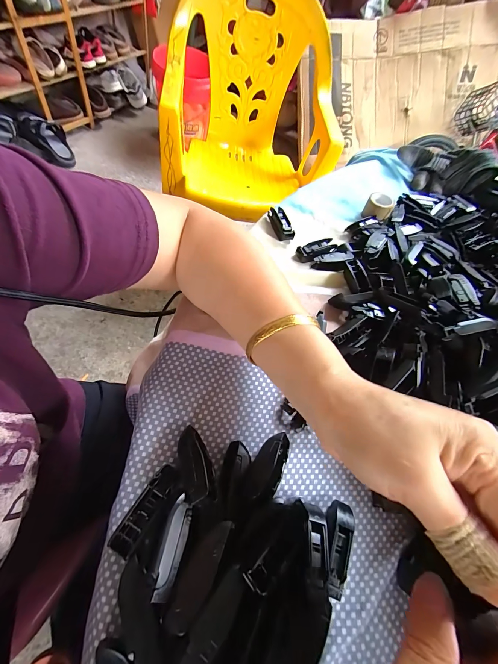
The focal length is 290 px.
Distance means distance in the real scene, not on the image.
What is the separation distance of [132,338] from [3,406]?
0.927 meters

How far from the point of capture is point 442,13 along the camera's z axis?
151.2 centimetres

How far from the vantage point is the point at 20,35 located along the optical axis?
123.9 cm

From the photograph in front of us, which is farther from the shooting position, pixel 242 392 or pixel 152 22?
pixel 152 22

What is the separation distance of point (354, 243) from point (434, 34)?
211.7 cm

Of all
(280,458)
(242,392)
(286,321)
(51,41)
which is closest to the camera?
(286,321)

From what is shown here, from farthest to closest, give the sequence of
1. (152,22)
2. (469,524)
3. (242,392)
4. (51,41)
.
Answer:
(152,22) > (51,41) > (242,392) > (469,524)

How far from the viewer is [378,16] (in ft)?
5.298

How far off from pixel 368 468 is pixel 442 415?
0.142ft

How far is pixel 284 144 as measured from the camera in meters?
2.081

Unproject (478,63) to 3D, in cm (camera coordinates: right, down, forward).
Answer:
(126.4, -147.9, 161.2)

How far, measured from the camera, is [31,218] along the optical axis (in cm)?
16.5

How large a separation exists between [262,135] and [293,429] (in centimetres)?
129.5

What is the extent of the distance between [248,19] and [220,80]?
0.186 metres

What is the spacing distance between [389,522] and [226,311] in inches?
8.14

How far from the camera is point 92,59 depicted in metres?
1.509

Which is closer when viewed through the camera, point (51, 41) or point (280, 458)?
point (280, 458)

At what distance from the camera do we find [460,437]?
13.1 cm

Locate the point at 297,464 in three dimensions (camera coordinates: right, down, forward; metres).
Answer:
(0.038, 0.105, 0.231)

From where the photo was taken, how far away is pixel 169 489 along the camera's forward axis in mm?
198

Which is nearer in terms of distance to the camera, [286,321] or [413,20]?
[286,321]

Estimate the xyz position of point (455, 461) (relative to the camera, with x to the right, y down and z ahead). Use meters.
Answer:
(0.091, 0.057, 0.130)

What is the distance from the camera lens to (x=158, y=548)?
172mm
